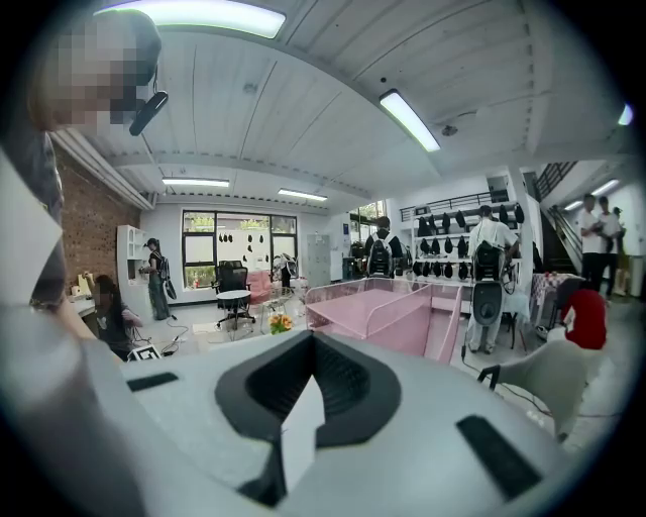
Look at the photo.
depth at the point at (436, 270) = 2.25 meters.
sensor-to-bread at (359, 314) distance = Not in the image.
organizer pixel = (393, 313)
